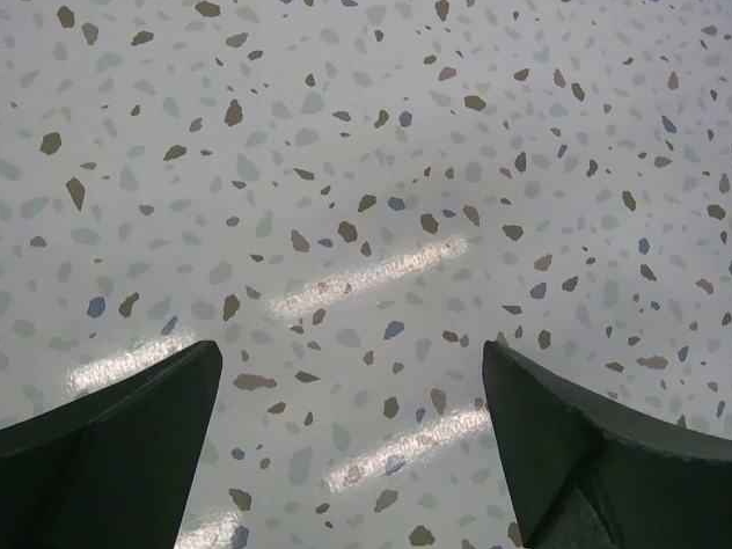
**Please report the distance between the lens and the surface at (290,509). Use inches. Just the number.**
12.8

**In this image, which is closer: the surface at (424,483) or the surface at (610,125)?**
surface at (424,483)

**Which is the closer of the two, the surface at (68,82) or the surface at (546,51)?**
surface at (68,82)

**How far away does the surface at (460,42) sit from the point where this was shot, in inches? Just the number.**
17.0

